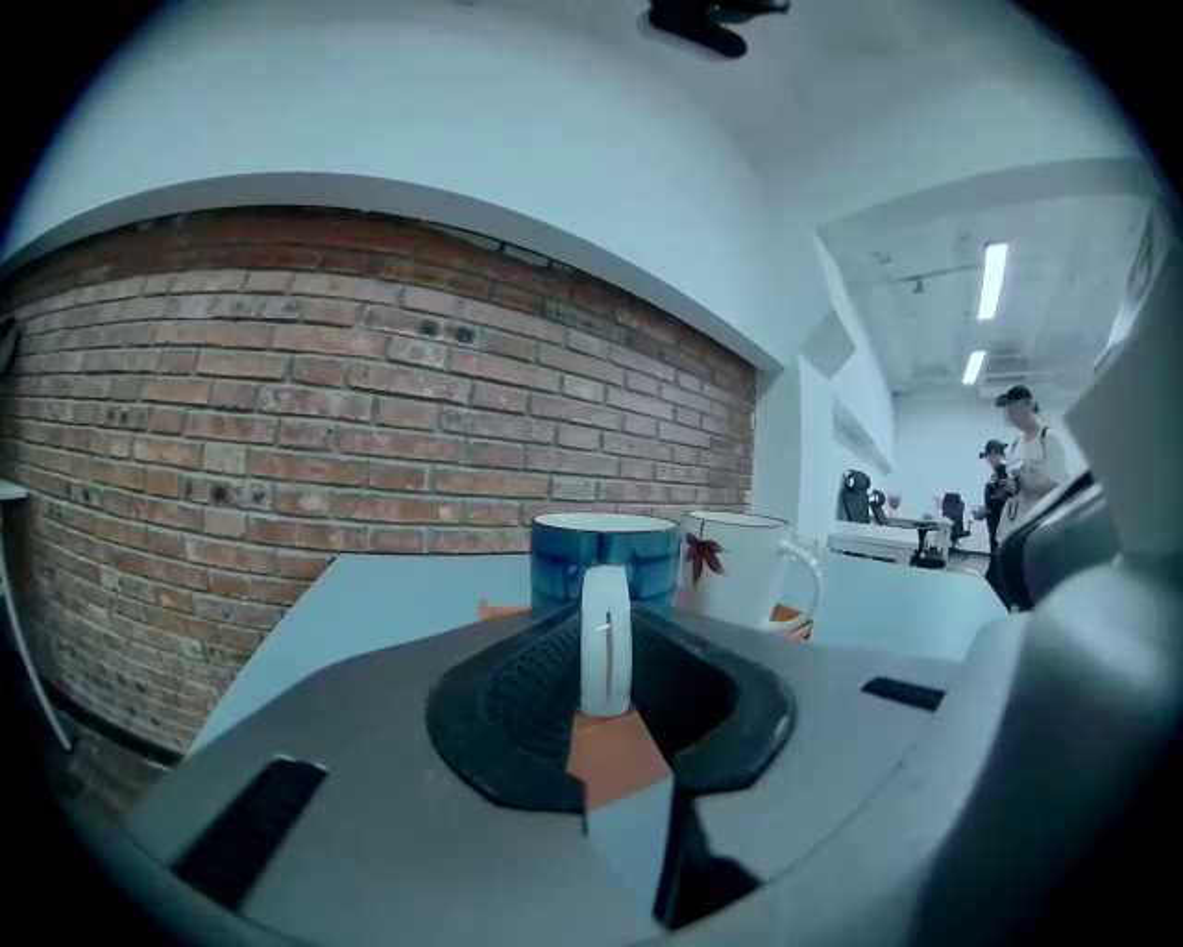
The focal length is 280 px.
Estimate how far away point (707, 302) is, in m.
0.661
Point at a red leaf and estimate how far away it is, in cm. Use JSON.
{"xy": [703, 553], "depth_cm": 17.0}
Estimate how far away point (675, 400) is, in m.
0.784
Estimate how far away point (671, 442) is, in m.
0.779
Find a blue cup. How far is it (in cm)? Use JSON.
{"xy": [605, 557], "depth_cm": 11.2}
